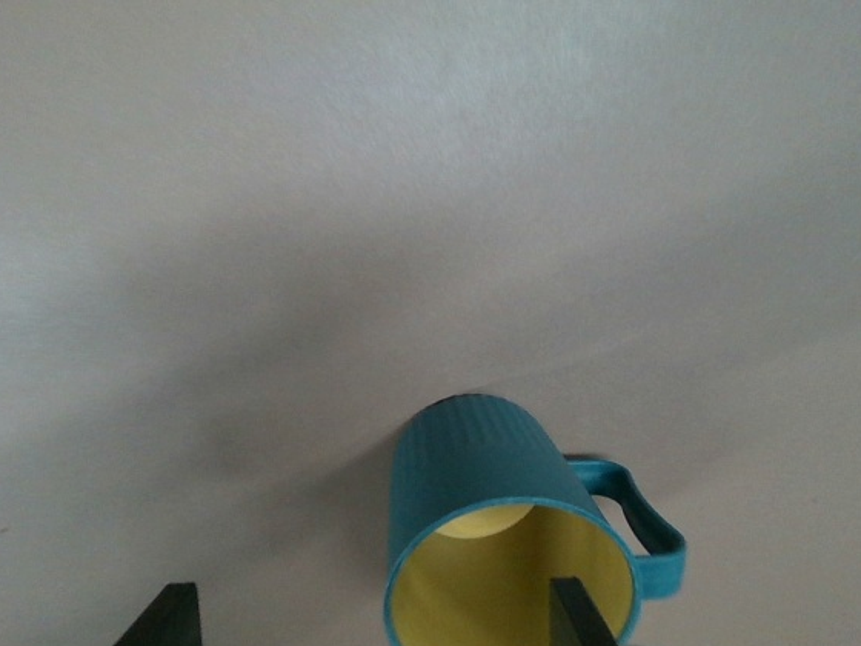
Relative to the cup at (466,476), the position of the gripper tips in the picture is lower.
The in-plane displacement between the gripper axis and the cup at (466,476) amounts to 1.1 inches right and 0.7 inches up.
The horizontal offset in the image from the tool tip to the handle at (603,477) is 4.0 inches right.
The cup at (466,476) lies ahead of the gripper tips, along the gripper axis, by 1.8 inches.
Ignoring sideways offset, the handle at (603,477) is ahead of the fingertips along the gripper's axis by 4.8 inches.
